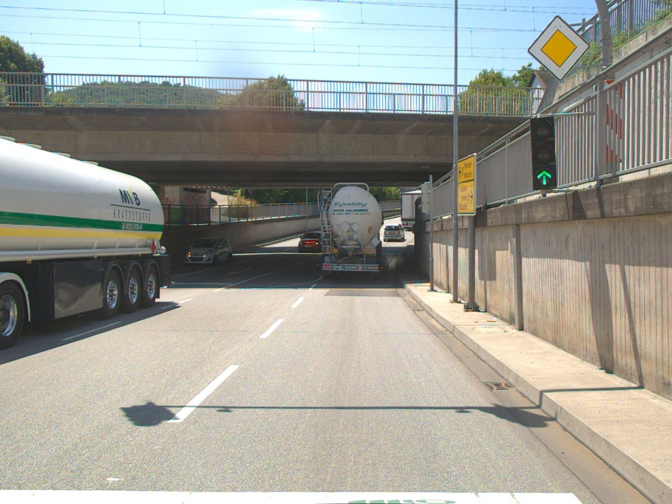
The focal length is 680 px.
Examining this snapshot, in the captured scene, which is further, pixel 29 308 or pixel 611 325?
pixel 29 308

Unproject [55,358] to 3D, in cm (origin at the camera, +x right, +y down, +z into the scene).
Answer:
(-408, 147, 1008)

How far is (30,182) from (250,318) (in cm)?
567

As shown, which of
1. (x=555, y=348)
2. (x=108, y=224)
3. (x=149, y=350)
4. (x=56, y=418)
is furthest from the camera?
(x=108, y=224)

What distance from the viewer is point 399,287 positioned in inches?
999

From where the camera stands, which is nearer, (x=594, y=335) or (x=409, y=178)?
(x=594, y=335)

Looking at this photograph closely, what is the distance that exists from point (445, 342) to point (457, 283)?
238 inches

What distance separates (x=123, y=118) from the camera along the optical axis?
85.9 ft

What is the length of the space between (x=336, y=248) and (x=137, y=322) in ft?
43.6

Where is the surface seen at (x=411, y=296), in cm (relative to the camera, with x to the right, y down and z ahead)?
(244, 135, 2167)

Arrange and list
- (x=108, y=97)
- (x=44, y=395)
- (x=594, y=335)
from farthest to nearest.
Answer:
(x=108, y=97)
(x=594, y=335)
(x=44, y=395)

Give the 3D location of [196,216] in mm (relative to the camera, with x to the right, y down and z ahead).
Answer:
(-9301, -2242, 45669)

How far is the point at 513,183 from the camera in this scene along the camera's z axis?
12.7 meters

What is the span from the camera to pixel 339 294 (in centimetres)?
2240

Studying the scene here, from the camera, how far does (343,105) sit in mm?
30683

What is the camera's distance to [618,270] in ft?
24.8

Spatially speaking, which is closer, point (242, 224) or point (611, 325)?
point (611, 325)

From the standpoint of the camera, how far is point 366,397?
730 centimetres

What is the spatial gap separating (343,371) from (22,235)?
5775mm

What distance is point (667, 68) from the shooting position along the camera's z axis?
7.84 meters

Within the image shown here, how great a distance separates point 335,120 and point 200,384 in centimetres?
2043

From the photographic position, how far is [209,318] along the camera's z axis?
607 inches

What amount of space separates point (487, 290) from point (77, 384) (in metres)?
9.58
